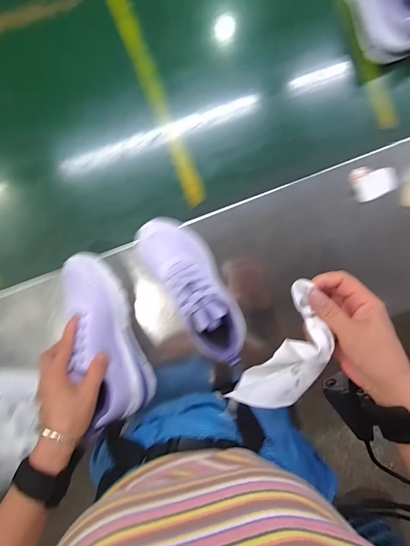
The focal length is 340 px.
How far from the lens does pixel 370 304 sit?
32.6 centimetres

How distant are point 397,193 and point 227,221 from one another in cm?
27.8

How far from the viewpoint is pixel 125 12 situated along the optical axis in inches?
20.41

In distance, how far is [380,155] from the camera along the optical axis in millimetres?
548

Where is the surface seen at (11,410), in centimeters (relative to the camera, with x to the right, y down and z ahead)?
(-28.5, 20.3, 50.4)

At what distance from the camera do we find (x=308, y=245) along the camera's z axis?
54.7cm

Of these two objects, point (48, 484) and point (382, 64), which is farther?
point (382, 64)

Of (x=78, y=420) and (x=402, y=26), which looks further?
(x=402, y=26)

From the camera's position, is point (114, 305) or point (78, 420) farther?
point (114, 305)

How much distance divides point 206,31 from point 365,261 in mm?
751

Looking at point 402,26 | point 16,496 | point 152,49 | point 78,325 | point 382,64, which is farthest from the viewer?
point 152,49

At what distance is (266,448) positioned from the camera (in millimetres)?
417

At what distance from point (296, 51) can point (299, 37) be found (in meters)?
0.033

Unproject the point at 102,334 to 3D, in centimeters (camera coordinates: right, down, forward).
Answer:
(-12.9, 7.8, 43.0)

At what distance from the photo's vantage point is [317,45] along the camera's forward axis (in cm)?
94.4

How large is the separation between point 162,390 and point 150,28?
834 mm

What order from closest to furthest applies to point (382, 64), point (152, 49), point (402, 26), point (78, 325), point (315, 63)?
point (78, 325) → point (402, 26) → point (382, 64) → point (152, 49) → point (315, 63)

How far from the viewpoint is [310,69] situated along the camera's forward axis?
99.1 centimetres

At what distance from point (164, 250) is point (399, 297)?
0.390 meters

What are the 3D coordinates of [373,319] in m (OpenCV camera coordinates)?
(0.156, 0.043, 0.317)

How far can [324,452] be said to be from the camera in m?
1.279

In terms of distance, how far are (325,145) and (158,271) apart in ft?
1.119

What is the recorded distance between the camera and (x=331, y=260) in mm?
549
